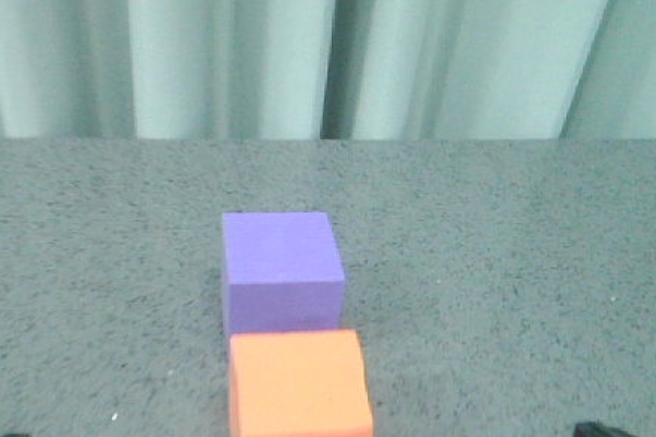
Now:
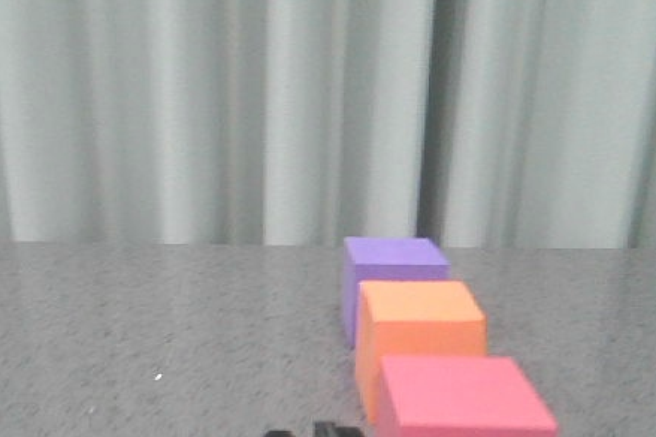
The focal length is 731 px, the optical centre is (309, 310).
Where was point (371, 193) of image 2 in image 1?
[266, 76]
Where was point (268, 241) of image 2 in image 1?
[138, 136]
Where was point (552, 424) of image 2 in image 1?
out of view
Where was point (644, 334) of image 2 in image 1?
[561, 319]
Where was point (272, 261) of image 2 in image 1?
[142, 178]
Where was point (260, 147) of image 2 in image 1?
[119, 14]
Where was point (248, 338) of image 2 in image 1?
[102, 351]
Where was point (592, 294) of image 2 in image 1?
[512, 239]
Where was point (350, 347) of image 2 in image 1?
[225, 365]
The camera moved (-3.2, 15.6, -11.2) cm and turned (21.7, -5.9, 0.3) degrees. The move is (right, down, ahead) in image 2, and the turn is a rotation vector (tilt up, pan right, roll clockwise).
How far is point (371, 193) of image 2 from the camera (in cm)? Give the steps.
Same point in image 1: (266, 76)
Lens distortion: small
With the camera's turn undone = (266, 76) rotated by (-21.7, 5.9, -0.3) degrees = (342, 361)
Shift in y = 361 - 193 = 168 px
Pixels from centre = 361 - 310 = 51 px
Depth = (focal length * move down - pixels from centre * move ahead) / shift = (731 * 15.6 - 51 * (-11.2)) / 168 = (11403.6 - (-571.2)) / 168 = 11974.8 / 168 = 71.3 cm
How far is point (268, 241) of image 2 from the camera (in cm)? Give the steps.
Same point in image 1: (138, 136)
Lens distortion: small
With the camera's turn undone = (138, 136) rotated by (-21.7, 5.9, -0.3) degrees = (219, 418)
Shift in y = 418 - 241 = 177 px
Pixels from centre = 418 - 310 = 108 px
Depth = (focal length * move down - pixels from centre * move ahead) / shift = (731 * 15.6 - 108 * (-11.2)) / 177 = (11403.6 - (-1209.6)) / 177 = 12613.2 / 177 = 71.3 cm
